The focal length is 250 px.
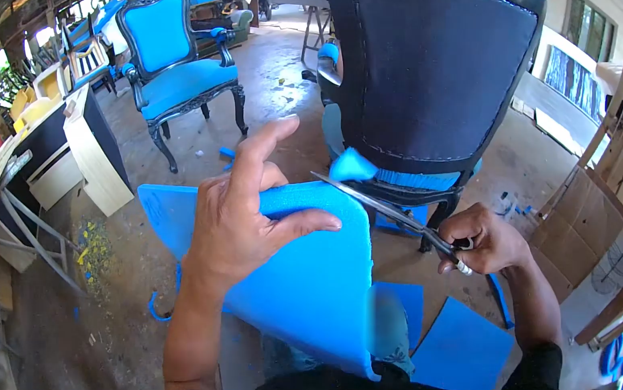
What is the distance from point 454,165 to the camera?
59.8 centimetres

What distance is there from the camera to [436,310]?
0.794 metres

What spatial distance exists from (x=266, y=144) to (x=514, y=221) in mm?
1430

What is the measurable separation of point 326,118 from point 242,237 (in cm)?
70.4

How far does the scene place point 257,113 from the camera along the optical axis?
5.728 feet

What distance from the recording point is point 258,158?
0.151 m

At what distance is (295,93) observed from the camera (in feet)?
6.449

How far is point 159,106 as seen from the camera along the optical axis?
1.060 meters

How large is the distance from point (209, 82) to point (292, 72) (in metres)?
1.349

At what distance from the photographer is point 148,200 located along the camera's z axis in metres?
0.347

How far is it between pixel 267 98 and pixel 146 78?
3.367 ft

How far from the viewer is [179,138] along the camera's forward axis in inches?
62.59

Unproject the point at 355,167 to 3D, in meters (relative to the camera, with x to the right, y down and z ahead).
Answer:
(0.038, -0.023, 0.206)

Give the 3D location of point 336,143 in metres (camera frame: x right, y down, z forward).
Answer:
(0.077, -0.154, 0.730)

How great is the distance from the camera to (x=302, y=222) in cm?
18.9

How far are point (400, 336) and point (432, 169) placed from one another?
1.533ft

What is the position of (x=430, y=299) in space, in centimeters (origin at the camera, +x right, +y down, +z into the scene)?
(47.0, 41.3, 83.2)
